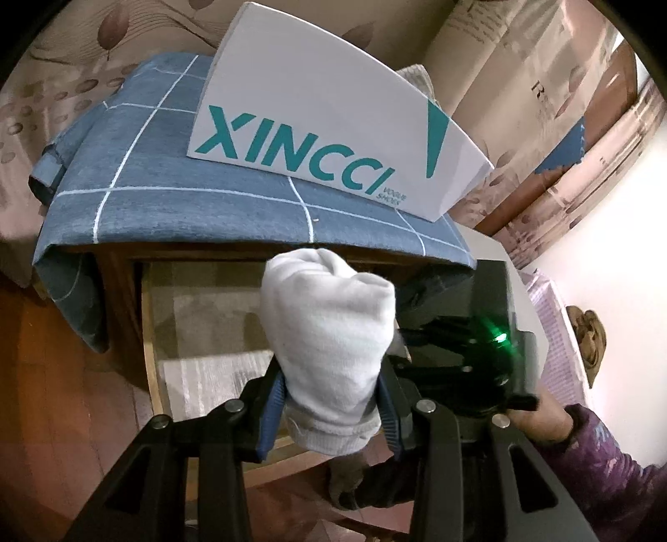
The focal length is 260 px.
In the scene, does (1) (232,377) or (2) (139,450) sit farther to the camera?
(1) (232,377)

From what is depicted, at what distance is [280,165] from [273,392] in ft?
0.525

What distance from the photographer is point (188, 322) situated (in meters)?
0.300

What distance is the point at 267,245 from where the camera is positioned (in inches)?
6.03

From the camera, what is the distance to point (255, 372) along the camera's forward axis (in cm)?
32.1

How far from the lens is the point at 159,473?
4.4cm

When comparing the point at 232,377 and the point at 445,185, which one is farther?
the point at 232,377

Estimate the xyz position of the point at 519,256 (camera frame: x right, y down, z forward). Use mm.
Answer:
(1229, -201, 1308)

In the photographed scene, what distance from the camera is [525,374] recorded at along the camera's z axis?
0.487ft

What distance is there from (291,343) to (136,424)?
0.521 m

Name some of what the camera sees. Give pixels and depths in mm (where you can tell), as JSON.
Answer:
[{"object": "purple sleeve", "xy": [600, 450]}, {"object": "open wooden drawer", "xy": [200, 317], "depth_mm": 313}]

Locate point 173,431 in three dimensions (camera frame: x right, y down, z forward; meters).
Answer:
(-0.052, 0.048, 0.064)

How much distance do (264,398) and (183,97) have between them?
0.282m

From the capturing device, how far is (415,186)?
23.4 cm

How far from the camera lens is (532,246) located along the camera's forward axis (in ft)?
4.069

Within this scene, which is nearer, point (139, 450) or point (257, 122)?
point (139, 450)

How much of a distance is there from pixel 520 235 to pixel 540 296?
1.543ft

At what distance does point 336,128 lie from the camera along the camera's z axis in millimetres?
158
